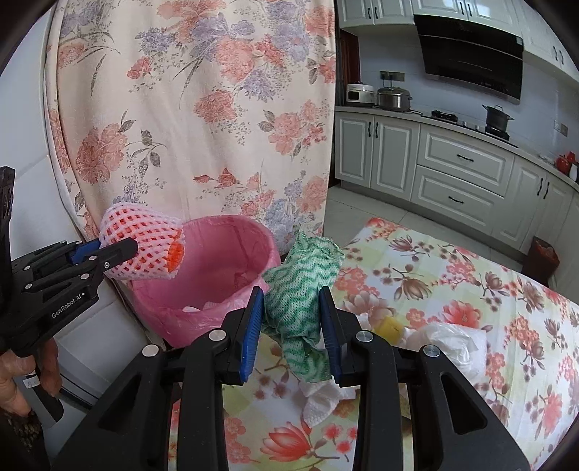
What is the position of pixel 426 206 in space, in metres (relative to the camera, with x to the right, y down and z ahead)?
(1.064, -0.257, 1.506)

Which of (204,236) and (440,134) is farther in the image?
(440,134)

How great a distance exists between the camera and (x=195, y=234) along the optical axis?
0.416 metres

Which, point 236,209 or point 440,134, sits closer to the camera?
point 236,209

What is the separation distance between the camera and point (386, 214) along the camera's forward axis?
65.80 inches

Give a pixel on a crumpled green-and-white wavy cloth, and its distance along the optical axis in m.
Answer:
(300, 290), 0.115 m

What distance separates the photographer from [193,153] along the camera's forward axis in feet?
1.258

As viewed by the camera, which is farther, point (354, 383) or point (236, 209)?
point (236, 209)

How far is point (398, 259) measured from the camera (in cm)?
38.5

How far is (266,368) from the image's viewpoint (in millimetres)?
248

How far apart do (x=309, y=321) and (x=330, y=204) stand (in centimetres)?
182.5

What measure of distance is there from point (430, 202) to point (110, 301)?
1885 millimetres

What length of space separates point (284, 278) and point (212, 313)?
150mm

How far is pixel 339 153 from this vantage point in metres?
1.887

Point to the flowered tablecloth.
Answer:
[488,308]

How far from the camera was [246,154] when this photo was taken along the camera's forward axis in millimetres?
450

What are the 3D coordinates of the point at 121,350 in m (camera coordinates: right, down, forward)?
(-0.390, 0.254, 0.355)

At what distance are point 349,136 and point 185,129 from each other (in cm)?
167.8

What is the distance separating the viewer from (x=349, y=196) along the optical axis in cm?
196.3
